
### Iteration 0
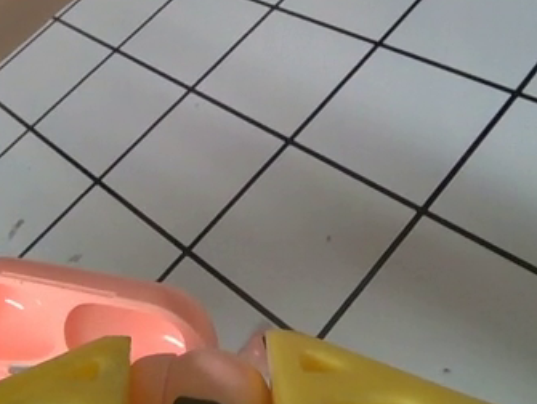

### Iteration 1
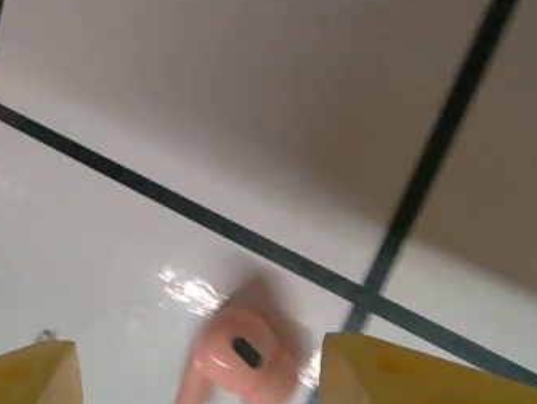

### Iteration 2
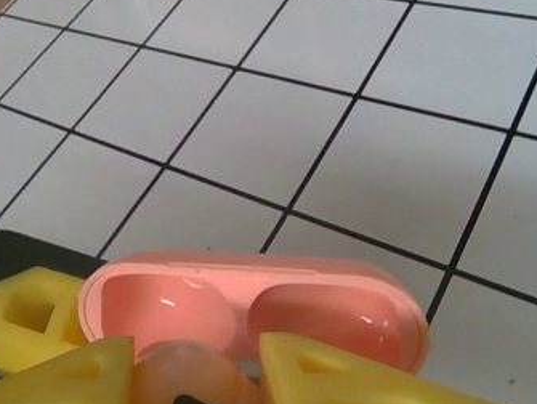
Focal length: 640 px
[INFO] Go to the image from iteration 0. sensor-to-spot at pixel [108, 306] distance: 11.1 centimeters
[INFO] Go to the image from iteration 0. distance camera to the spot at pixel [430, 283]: 35.0 centimeters
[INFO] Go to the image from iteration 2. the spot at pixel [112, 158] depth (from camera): 46.1 centimeters
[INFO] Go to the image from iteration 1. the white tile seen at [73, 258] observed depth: 14.5 centimeters
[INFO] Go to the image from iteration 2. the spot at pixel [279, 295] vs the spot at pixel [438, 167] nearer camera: the spot at pixel [279, 295]
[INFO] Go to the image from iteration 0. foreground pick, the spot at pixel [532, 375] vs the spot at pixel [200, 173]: the spot at pixel [532, 375]
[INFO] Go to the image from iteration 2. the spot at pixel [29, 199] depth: 45.6 centimeters
